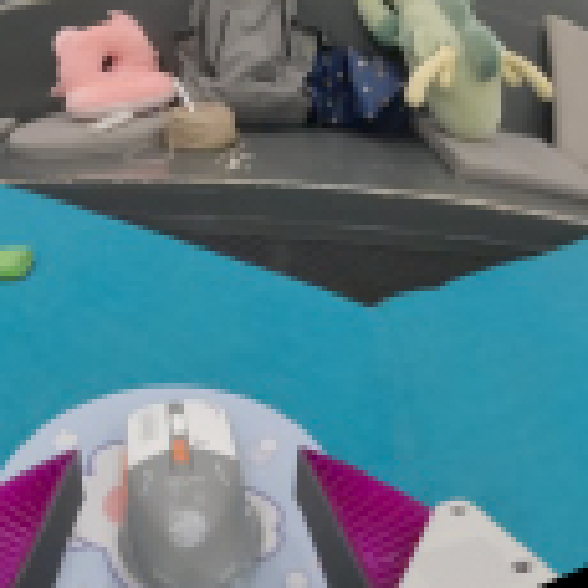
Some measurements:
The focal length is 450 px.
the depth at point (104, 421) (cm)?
26.3
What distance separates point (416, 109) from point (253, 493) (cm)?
116.9
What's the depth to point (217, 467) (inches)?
8.1
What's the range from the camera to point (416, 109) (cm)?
115.2
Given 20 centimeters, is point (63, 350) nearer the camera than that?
Nope.
